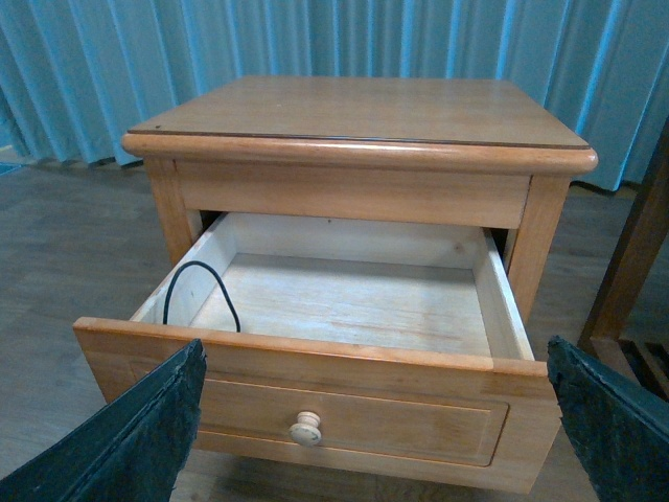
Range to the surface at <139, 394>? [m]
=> 0.079 m
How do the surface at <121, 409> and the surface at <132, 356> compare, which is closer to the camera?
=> The surface at <121, 409>
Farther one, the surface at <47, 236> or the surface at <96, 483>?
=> The surface at <47, 236>
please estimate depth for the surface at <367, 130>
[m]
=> 0.436 m
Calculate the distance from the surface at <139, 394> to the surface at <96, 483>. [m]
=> 0.018 m
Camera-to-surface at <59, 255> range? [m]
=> 1.203 m
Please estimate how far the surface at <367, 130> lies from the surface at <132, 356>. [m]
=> 0.307 m
